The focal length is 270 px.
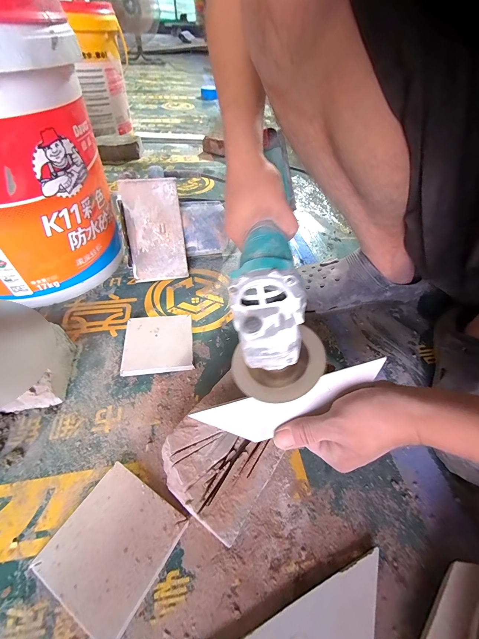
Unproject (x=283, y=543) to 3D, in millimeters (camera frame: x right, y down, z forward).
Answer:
(42, 217, 263)

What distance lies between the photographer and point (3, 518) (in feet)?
0.867

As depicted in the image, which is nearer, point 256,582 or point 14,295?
point 256,582

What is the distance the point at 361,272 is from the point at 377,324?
0.098 meters

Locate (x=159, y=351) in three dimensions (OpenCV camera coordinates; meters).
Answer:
(-0.117, 0.046, 0.396)

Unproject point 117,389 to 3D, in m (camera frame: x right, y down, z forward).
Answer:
(-0.162, 0.094, 0.362)

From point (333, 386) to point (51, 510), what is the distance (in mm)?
306

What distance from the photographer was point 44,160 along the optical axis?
1.116 feet

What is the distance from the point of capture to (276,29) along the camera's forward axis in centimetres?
18.8

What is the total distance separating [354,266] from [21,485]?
0.503 meters

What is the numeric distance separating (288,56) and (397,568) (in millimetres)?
442

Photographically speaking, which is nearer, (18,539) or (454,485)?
(18,539)

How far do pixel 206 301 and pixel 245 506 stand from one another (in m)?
0.313

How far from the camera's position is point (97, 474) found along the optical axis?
11.60 inches

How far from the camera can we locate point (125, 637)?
0.219m

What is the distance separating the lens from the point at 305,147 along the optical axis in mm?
274

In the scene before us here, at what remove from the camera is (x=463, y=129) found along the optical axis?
0.221 metres

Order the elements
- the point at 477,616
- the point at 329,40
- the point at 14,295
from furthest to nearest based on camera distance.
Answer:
the point at 14,295 → the point at 477,616 → the point at 329,40

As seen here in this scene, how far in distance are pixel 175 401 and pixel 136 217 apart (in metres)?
0.326

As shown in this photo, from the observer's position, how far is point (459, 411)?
21.4 cm

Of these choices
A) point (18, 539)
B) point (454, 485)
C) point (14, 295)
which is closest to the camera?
point (18, 539)

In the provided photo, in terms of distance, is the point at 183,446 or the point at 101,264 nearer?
the point at 183,446

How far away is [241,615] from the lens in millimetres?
230
